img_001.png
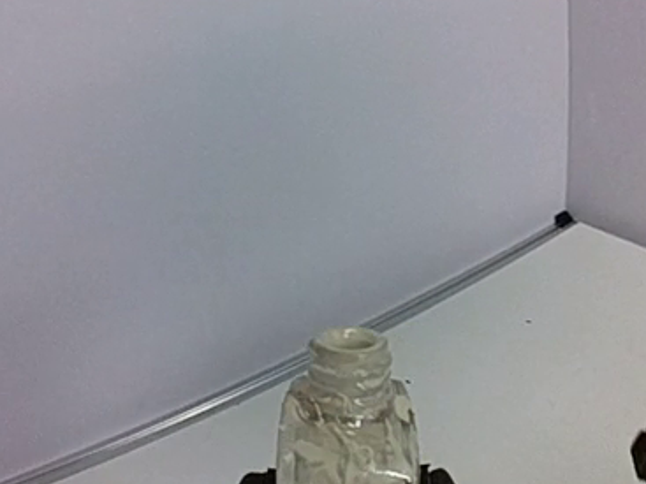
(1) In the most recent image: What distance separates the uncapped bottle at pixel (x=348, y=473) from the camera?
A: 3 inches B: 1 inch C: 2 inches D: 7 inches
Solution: A
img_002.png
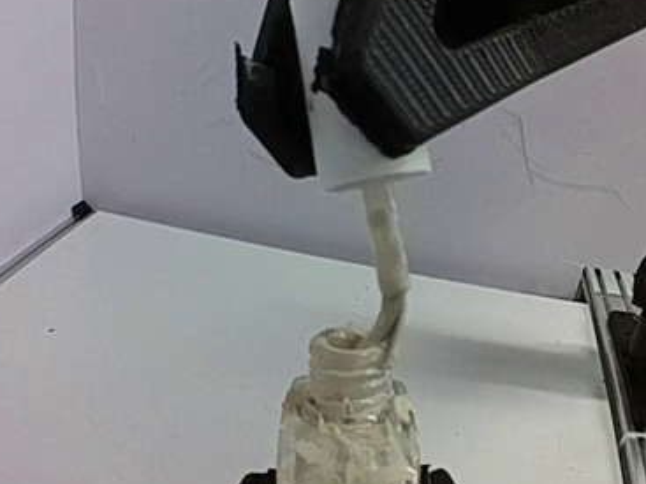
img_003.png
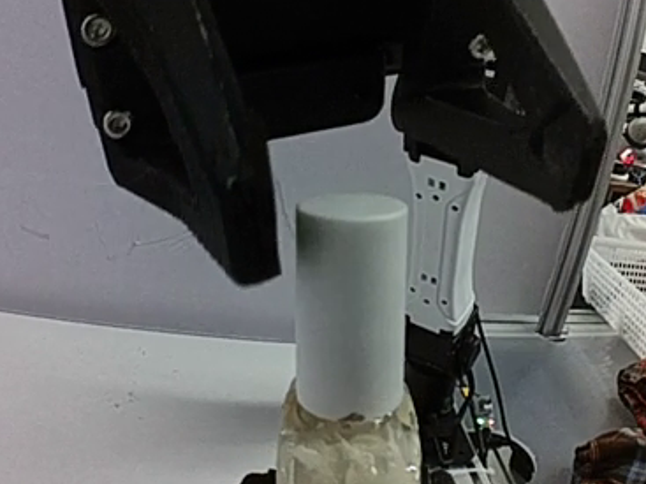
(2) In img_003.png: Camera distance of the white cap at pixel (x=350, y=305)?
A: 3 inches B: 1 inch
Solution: A
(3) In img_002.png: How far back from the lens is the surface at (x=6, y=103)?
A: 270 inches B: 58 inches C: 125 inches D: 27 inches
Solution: D
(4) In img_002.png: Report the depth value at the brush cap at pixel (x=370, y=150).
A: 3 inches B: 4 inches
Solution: A
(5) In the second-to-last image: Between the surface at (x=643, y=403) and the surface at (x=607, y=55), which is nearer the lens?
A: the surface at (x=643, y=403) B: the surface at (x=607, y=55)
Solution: A
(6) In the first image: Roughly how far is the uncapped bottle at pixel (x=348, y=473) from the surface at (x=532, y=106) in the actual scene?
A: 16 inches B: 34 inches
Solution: B
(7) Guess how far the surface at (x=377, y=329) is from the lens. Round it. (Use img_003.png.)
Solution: 3 inches
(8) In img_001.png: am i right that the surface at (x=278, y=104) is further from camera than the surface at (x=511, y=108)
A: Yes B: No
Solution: B
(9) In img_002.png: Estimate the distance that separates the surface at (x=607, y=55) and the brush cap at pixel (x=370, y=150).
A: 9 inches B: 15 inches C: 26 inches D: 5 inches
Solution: C
